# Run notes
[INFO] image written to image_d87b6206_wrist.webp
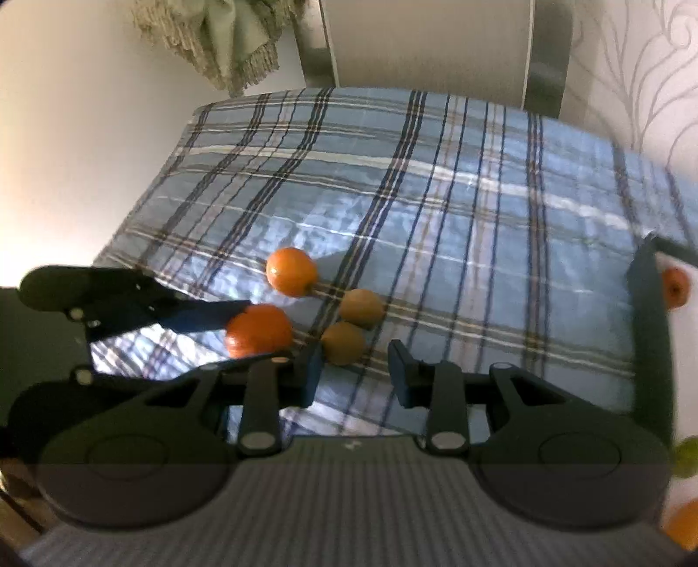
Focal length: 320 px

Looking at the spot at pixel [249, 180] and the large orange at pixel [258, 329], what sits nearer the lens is the large orange at pixel [258, 329].
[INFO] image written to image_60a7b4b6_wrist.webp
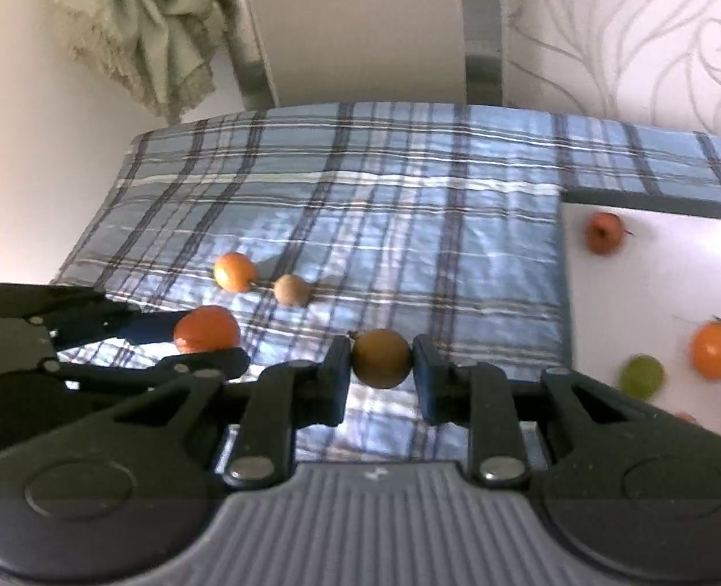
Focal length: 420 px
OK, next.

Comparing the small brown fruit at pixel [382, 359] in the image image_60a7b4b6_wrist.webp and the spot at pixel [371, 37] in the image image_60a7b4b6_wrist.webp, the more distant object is the spot at pixel [371, 37] in the image image_60a7b4b6_wrist.webp.
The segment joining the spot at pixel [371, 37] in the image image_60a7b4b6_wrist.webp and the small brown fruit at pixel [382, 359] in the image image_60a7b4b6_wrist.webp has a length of 50.0 cm.
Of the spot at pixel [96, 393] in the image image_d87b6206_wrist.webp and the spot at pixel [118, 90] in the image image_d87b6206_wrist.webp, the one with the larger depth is the spot at pixel [118, 90] in the image image_d87b6206_wrist.webp.
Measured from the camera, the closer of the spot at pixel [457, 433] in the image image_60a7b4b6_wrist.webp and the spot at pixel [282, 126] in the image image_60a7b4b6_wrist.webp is the spot at pixel [457, 433] in the image image_60a7b4b6_wrist.webp.
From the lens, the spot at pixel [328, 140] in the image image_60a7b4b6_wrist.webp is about 44.3 cm away.
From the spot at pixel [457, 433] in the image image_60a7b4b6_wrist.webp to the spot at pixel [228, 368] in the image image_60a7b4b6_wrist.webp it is 12.8 cm.
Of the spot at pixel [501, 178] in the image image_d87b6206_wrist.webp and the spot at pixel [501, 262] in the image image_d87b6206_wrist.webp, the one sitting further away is the spot at pixel [501, 178] in the image image_d87b6206_wrist.webp.
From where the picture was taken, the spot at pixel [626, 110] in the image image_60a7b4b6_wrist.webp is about 49.4 cm away.
